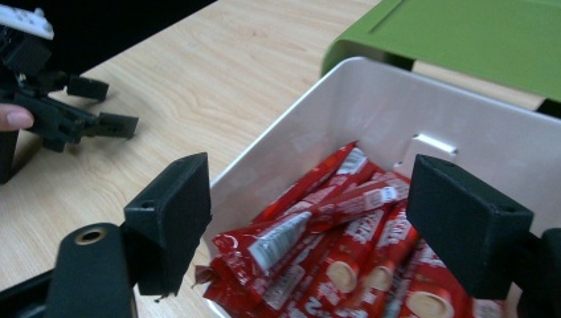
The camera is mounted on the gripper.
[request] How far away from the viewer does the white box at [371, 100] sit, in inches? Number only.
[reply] 7.2
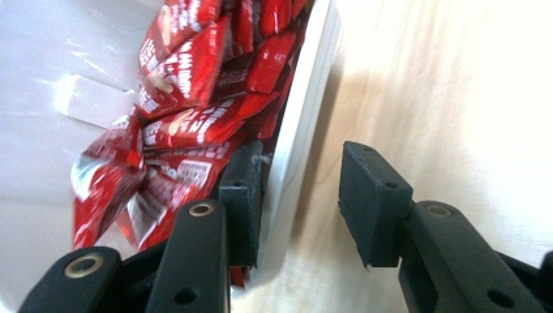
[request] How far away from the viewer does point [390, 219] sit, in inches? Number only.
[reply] 2.9
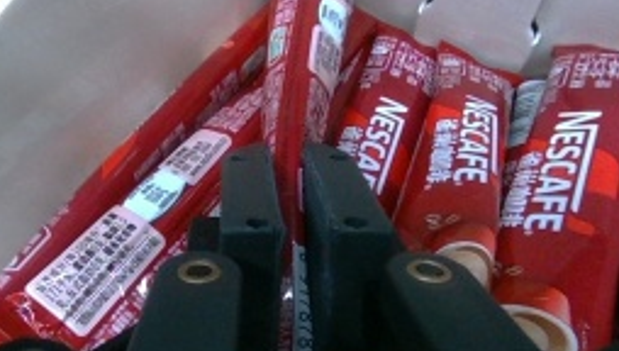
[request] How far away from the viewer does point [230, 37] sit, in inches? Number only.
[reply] 5.8
